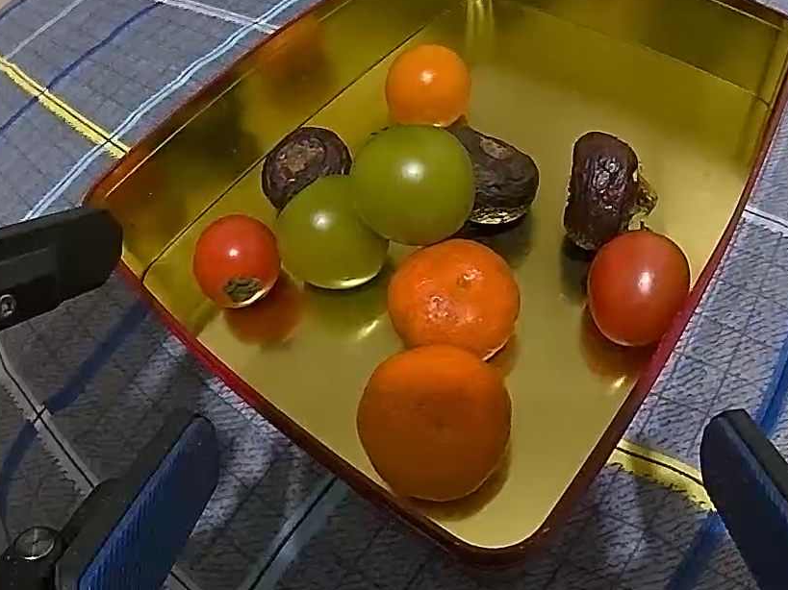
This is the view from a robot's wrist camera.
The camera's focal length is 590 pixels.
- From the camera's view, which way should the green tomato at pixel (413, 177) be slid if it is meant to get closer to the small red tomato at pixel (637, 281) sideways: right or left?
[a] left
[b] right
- [b] right
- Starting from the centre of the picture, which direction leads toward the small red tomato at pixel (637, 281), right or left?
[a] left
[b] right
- [b] right
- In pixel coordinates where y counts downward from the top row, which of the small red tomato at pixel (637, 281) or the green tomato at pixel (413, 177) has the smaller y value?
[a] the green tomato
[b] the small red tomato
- [a] the green tomato
